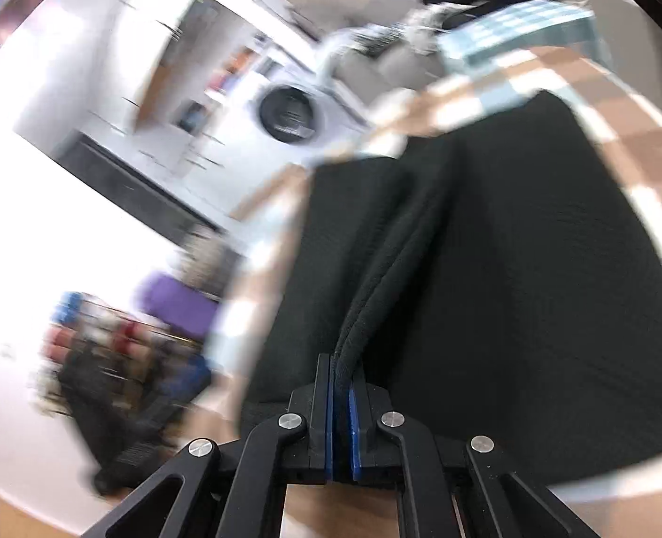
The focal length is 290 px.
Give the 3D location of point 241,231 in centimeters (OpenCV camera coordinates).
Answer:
(-106.1, -45.1, 325.7)

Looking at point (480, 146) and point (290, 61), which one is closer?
point (480, 146)

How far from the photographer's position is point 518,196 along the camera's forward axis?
17.9cm

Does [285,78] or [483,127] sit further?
[285,78]

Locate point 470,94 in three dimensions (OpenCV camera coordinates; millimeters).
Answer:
(204, -266, 331)

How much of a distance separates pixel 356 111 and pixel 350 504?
2.409 metres

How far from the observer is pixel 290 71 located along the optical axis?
1.878 metres

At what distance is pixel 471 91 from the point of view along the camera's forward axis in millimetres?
333

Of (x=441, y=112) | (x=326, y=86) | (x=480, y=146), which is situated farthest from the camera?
(x=326, y=86)

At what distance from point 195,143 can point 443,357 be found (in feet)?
10.772

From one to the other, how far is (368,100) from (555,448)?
7.054ft

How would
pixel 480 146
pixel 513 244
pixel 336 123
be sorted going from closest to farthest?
1. pixel 513 244
2. pixel 480 146
3. pixel 336 123

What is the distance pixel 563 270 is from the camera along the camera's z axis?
0.429ft

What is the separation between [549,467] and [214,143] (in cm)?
321.6

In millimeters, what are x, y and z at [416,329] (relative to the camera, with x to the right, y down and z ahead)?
(57, 40, 184)

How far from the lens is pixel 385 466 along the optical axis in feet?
0.203

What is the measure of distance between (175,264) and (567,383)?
8.167 feet

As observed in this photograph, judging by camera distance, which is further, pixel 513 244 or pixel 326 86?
pixel 326 86

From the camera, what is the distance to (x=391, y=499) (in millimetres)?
137

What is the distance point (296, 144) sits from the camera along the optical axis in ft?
7.706

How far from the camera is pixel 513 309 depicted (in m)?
0.146

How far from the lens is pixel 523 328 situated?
0.136 meters

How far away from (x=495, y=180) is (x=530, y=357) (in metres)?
0.147
